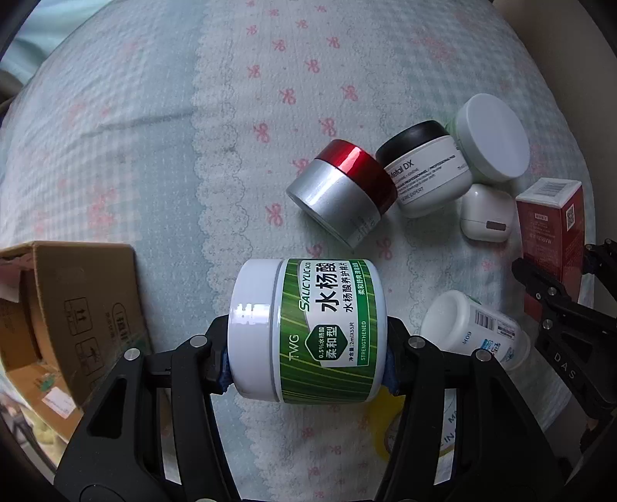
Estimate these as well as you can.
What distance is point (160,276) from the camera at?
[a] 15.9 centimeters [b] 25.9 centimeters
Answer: a
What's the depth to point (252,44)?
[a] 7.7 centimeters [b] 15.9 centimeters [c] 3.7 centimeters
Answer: b
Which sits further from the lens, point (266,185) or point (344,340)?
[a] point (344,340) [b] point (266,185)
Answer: b
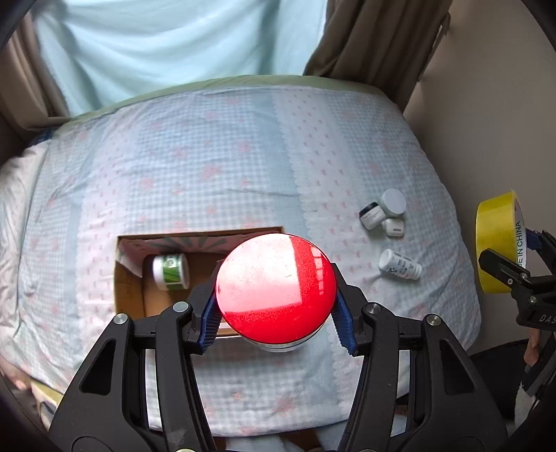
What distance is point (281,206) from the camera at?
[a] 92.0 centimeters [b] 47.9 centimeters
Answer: b
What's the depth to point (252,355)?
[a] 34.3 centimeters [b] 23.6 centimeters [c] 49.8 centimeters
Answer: a
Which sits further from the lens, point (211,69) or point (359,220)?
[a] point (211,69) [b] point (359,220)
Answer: a
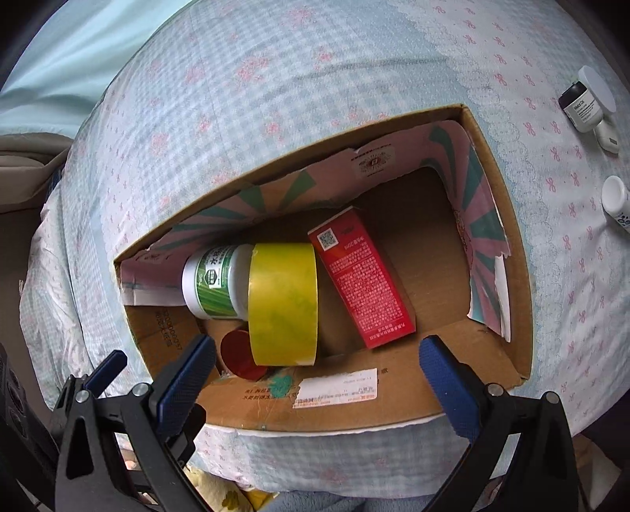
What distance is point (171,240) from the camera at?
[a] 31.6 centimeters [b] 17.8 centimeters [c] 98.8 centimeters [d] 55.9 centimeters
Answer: b
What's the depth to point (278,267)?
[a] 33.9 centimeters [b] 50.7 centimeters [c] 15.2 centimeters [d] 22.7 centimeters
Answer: c
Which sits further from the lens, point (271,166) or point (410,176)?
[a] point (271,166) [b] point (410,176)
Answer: b
